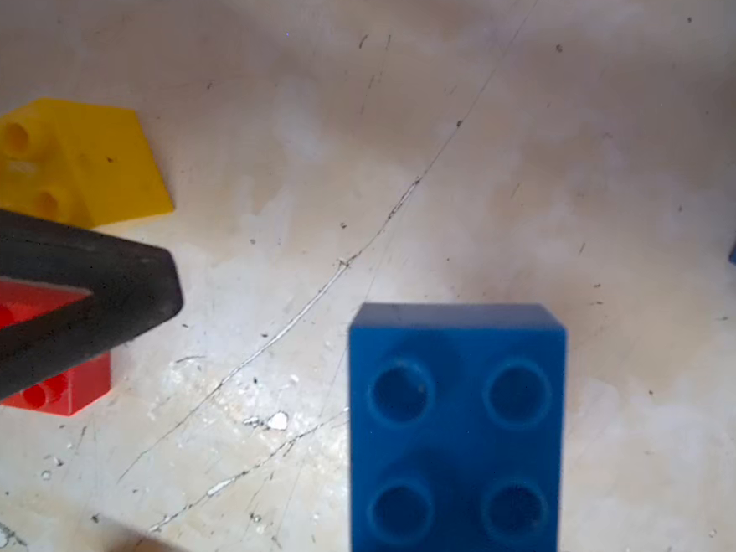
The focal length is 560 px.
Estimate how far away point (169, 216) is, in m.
0.181
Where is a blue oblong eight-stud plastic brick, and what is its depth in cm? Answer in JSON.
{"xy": [455, 370], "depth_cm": 8.1}
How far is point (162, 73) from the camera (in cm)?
17.3
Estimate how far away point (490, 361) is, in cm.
8.1
